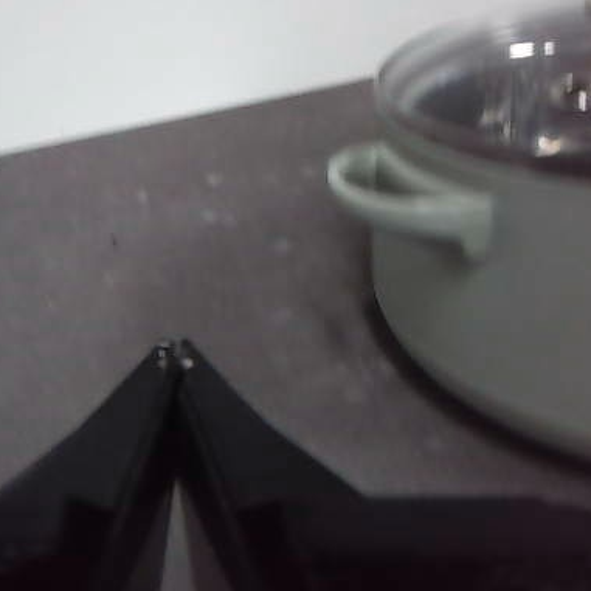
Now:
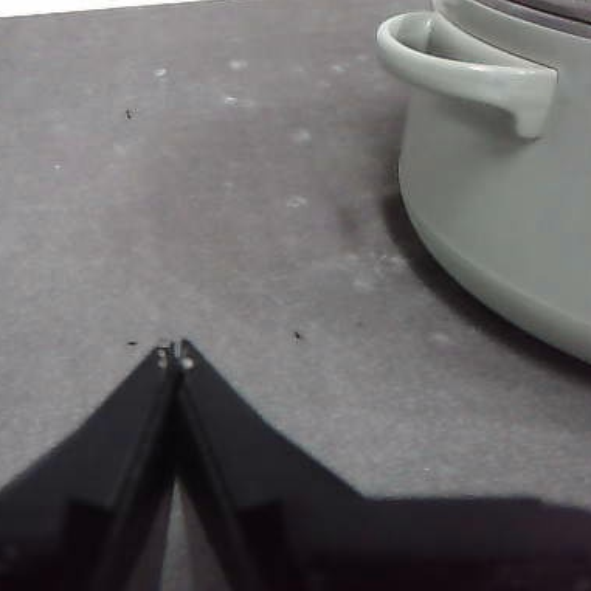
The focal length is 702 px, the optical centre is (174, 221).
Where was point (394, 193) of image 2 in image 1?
[373, 299]
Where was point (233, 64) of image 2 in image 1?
[210, 180]
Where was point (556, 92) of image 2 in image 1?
[493, 219]
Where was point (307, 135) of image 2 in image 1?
[286, 245]
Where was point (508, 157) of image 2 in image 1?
[463, 274]
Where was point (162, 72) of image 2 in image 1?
[142, 195]
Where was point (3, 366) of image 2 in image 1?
hidden
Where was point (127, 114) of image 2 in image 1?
[113, 241]
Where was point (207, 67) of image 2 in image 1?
[184, 185]
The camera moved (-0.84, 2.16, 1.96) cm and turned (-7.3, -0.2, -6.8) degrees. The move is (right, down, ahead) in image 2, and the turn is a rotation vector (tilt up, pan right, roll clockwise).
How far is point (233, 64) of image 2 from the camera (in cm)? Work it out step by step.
In image 1: (210, 180)
Lens distortion: small
Without the rotation = (210, 180) rotated by (7.3, 0.2, 6.8) degrees = (223, 94)
Shift in y = 94 - 64 = 30 px
Pixels from centre = 94 - 221 = -127 px
Depth = (focal length * move down - pixels from centre * move ahead) / shift = (702 * 2.16 - (-127) * 1.96) / 30 = (1516.32 - (-248.92)) / 30 = 1765.24 / 30 = 58.8 cm
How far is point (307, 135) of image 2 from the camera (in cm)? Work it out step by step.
In image 1: (286, 245)
Lens distortion: small
Without the rotation = (286, 245) rotated by (7.3, 0.2, 6.8) degrees = (290, 169)
Shift in y = 169 - 135 = 34 px
Pixels from centre = 169 - 221 = -52 px
Depth = (focal length * move down - pixels from centre * move ahead) / shift = (702 * 2.16 - (-52) * 1.96) / 34 = (1516.32 - (-101.92)) / 34 = 1618.24 / 34 = 47.6 cm
